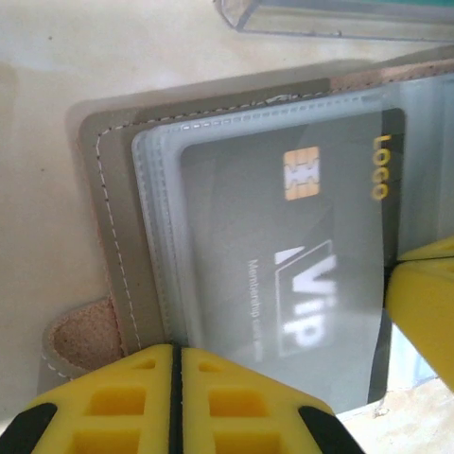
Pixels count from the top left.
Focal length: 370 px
**Suppose you stand behind the camera facing the same way. Which shoulder, right or left, is the small grey-brown bifold card holder at (120, 188) farther from?**
right

**From the middle of the image, which direction, left or right, should a sideways sweep go so that it meets the small grey-brown bifold card holder at (120, 188) on its way to the border?**
left

